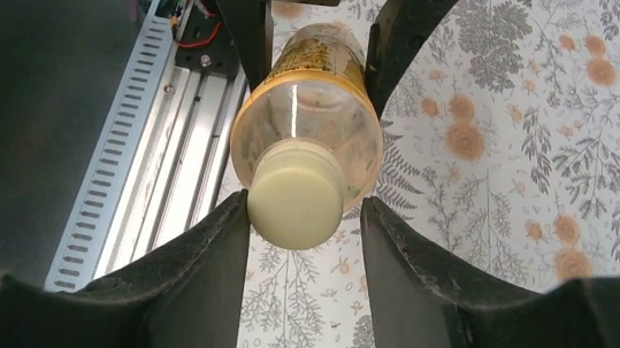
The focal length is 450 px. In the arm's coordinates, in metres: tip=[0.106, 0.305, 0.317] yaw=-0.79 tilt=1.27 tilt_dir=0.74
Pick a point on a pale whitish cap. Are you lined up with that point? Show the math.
Pale whitish cap: at (298, 202)
Going straight down, the gripper lands at: (305, 205)
Offset right in the picture ≈ -0.003 m
Offset up in the picture ≈ -0.003 m
Picture right, in the arm's axes = (cos(yaw), sin(yaw)) = (cos(-0.79), sin(-0.79)) = (0.704, -0.710)
Picture up, in the arm's axes = (-sin(yaw), cos(yaw)) = (0.710, 0.704)
Move = offset right · picture right + offset up · picture up = -0.003 · (0.704, -0.710) + (-0.003) · (0.710, 0.704) = (-0.004, 0.000) m
New position = tip + move = (0.106, 0.305) + (-0.004, 0.000) = (0.102, 0.305) m
Length of the move = √((-0.004)² + 0.000²) = 0.004 m
Lined up (within 0.02 m)? 0.004 < 0.02, so yes
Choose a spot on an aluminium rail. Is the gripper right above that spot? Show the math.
Aluminium rail: at (160, 138)
Going straight down, the gripper lands at: (305, 205)
Offset right in the picture ≈ -0.118 m
Offset up in the picture ≈ 0.151 m
Picture right, in the arm's axes = (cos(yaw), sin(yaw)) = (cos(-0.79), sin(-0.79)) = (0.704, -0.710)
Picture up, in the arm's axes = (-sin(yaw), cos(yaw)) = (0.710, 0.704)
Move = offset right · picture right + offset up · picture up = -0.118 · (0.704, -0.710) + 0.151 · (0.710, 0.704) = (0.024, 0.190) m
New position = tip + move = (0.106, 0.305) + (0.024, 0.190) = (0.130, 0.495) m
Length of the move = √(0.024² + 0.190²) = 0.192 m
Lined up (within 0.02 m)? 0.192 ≥ 0.02, so no
